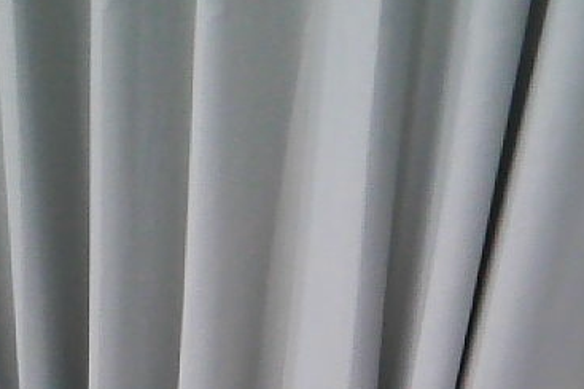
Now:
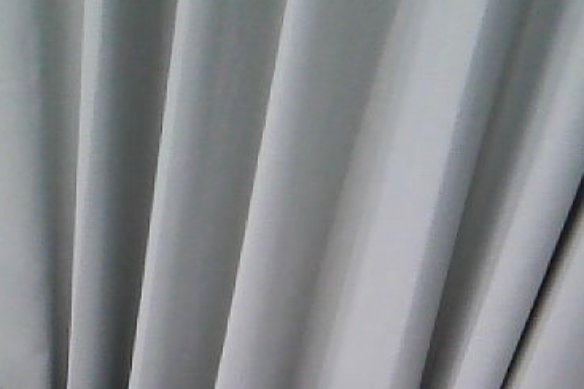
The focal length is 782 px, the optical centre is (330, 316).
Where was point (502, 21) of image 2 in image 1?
[398, 62]
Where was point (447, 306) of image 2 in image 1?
[390, 336]
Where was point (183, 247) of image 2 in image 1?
[126, 316]
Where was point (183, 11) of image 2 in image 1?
[100, 90]
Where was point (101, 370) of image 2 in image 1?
out of view
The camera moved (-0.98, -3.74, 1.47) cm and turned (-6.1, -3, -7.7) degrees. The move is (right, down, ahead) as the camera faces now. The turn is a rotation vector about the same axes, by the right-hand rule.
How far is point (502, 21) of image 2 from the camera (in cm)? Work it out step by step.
Match in image 1: (398, 62)
Lens distortion: small
Without the rotation = (398, 62) rotated by (6.1, 3, 7.7) degrees = (484, -21)
Parallax in y = -21 - 21 = -42 px
Pixels from centre = -21 - 316 = -337 px
Depth = (focal length · move down - pixels from centre · move ahead) / parallax = (782 · (-3.74) - (-337) · 1.47) / (-42) = (-2924.68 - (-495.39)) / (-42) = -2429.29 / (-42) = 57.8 cm
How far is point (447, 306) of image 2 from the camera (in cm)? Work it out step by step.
Match in image 1: (390, 336)
Lens distortion: small
Without the rotation = (390, 336) rotated by (6.1, 3, 7.7) degrees = (434, 263)
Parallax in y = 263 - 306 = -43 px
Pixels from centre = 263 - 316 = -53 px
Depth = (focal length · move down - pixels from centre · move ahead) / parallax = (782 · (-3.74) - (-53) · 1.47) / (-43) = (-2924.68 - (-77.91)) / (-43) = -2846.77 / (-43) = 66.2 cm
